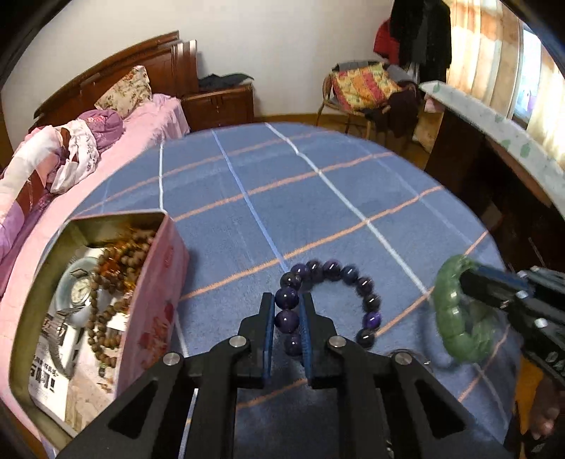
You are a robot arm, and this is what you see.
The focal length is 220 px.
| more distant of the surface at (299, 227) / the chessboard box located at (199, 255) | no chessboard box in this image |
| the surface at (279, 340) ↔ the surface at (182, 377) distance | 82 mm |
